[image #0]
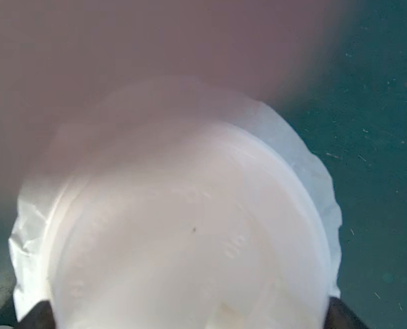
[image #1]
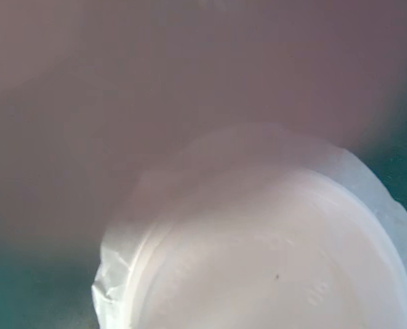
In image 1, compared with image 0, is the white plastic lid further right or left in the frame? right
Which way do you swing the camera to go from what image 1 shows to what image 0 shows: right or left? right
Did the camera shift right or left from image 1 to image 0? right
